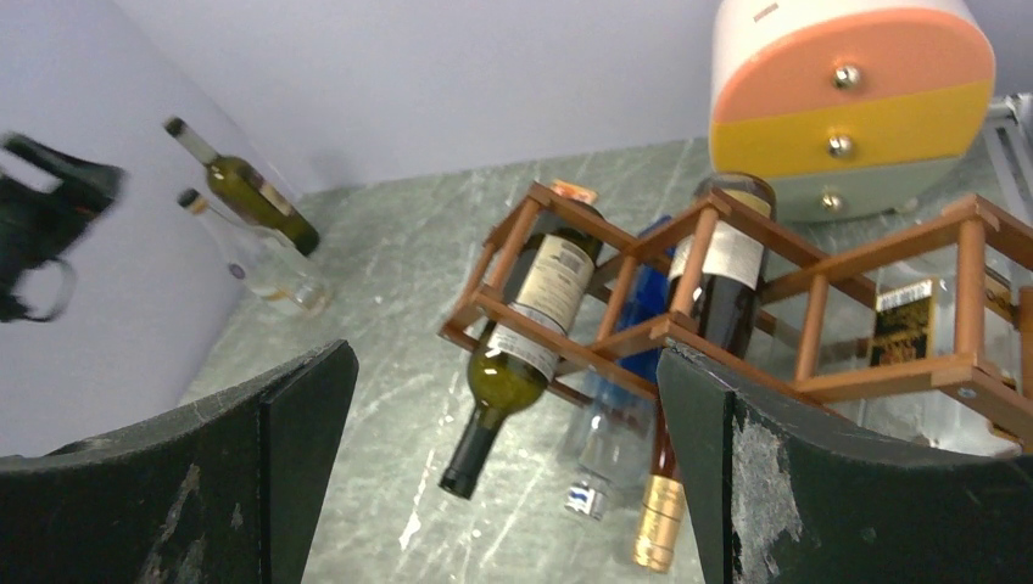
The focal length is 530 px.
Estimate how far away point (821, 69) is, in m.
0.45
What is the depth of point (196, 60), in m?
0.87
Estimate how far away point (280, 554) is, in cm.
10.6
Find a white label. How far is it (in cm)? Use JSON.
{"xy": [549, 295], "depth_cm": 46.5}
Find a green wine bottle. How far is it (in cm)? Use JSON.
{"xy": [511, 368], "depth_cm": 44.3}
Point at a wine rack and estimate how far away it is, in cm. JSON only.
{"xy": [973, 224], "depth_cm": 31.1}
